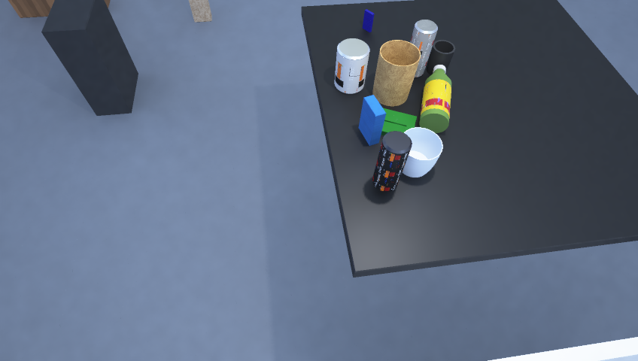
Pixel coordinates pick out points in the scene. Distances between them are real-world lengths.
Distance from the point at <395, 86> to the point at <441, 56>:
16 centimetres
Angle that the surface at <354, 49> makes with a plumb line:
90 deg
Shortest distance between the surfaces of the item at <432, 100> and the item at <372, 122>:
10 centimetres
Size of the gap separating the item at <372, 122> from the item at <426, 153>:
5 centimetres
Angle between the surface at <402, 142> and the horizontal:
0 deg
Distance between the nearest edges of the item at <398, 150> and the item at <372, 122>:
7 centimetres
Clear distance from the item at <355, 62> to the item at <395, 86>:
2 centimetres
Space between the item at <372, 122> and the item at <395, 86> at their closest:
8 centimetres
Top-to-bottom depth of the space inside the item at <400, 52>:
12 centimetres
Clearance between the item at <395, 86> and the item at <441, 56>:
8 centimetres
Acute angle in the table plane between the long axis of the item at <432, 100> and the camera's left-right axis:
76 deg
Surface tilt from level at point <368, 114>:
90 deg
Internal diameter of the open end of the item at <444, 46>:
5 centimetres
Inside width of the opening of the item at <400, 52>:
9 centimetres
